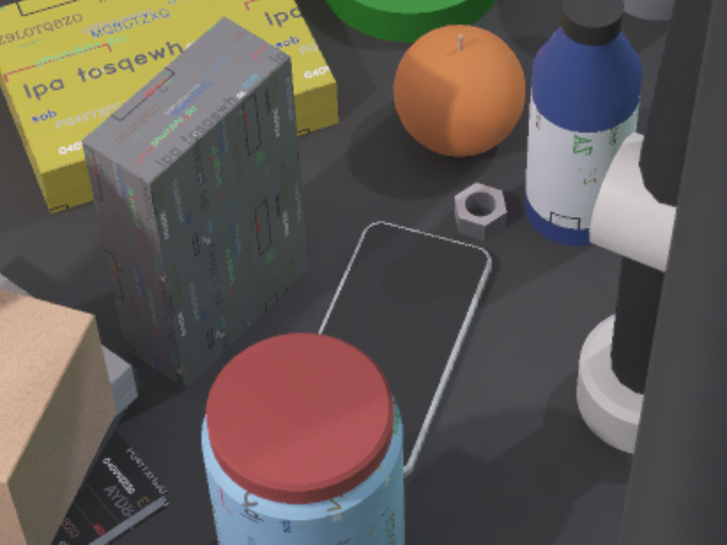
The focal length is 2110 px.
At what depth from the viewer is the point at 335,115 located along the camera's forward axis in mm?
1173

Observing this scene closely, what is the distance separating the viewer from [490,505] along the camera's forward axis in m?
1.032

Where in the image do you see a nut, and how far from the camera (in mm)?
[480,223], 1118 mm

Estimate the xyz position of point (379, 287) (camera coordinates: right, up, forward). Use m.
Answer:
(0.008, -0.008, 1.102)

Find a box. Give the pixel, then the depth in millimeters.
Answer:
(130, 39), 1173 millimeters

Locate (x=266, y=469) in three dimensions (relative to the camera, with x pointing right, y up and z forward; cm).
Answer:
(-4.0, -8.2, 87.7)

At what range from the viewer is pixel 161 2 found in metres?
1.189

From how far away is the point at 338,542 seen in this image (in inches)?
35.70

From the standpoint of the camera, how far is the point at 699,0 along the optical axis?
0.852 meters

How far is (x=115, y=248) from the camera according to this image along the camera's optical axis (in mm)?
1015

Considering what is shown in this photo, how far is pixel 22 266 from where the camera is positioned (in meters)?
1.127

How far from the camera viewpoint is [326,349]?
912 mm
